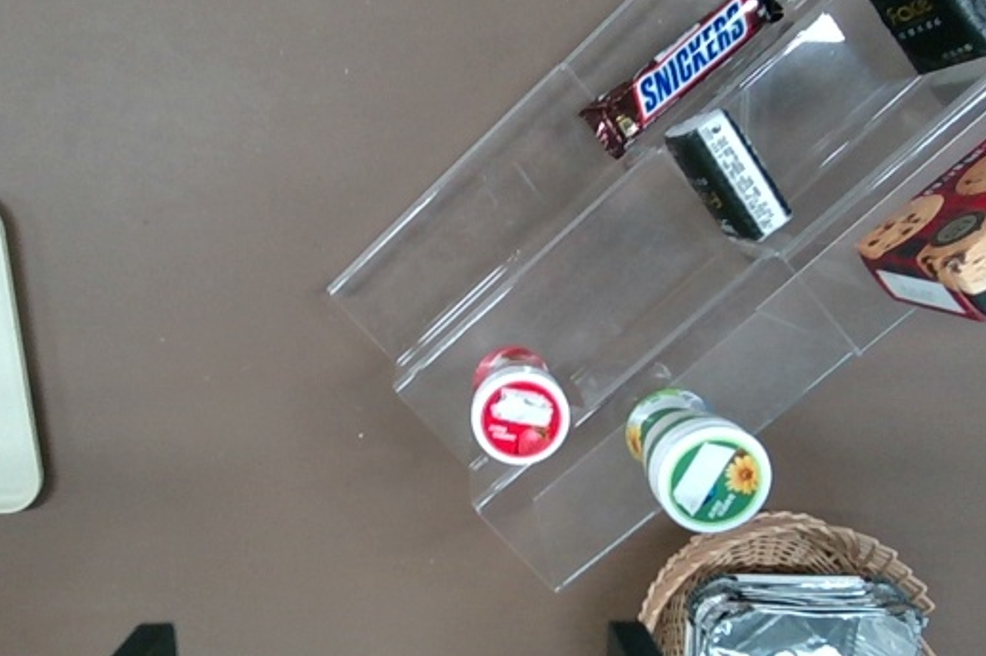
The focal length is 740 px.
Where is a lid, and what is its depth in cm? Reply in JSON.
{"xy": [519, 407], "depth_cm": 40.9}
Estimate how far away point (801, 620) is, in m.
0.561
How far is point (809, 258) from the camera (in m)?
0.409
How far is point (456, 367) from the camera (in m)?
0.561
